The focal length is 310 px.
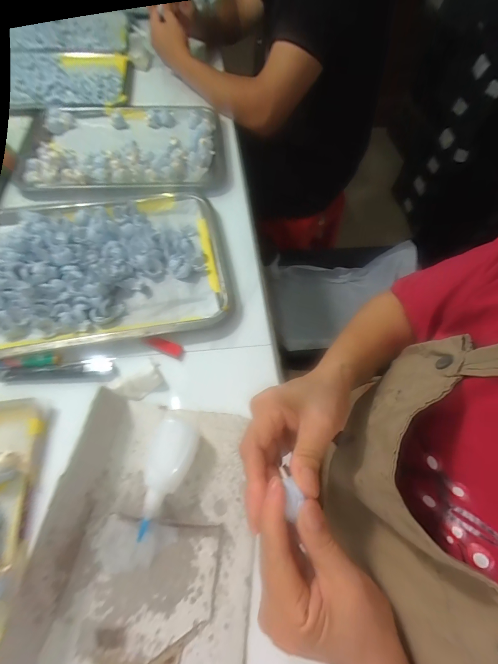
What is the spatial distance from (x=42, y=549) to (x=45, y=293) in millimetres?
280

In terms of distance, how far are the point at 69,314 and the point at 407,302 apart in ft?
1.327

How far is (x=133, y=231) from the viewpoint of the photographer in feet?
1.506

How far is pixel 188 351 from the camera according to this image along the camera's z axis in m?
0.387

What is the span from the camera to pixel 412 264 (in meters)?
0.865

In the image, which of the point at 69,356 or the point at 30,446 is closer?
the point at 30,446

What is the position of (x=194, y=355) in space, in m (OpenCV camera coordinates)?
(-0.068, 0.030, 0.387)

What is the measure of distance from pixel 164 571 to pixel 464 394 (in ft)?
0.937

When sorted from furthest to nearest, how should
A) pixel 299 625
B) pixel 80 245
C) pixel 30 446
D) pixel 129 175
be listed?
pixel 129 175
pixel 80 245
pixel 30 446
pixel 299 625

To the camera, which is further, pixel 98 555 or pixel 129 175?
pixel 129 175

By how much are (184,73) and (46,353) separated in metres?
0.700

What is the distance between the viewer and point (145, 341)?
0.379 meters

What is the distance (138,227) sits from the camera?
46.8cm

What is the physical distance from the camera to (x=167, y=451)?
302mm

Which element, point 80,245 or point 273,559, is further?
point 80,245

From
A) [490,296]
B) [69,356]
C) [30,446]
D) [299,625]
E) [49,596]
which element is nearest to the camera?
[299,625]

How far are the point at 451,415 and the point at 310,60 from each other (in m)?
0.661

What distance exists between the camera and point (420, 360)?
0.898 ft

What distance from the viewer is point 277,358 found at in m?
0.397

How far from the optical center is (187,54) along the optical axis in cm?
65.4

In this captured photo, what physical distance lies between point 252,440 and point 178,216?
15.69 inches

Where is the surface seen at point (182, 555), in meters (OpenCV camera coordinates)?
(-0.060, 0.200, 0.278)

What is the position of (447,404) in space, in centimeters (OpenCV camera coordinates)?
(14.5, 5.3, 22.7)
